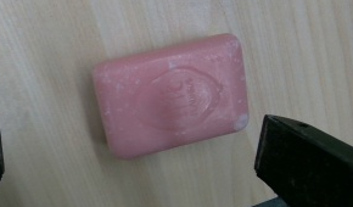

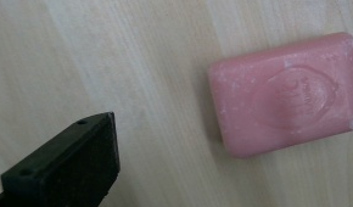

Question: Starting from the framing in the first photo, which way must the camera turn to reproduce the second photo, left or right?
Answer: left

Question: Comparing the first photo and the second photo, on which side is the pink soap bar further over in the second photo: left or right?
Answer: right

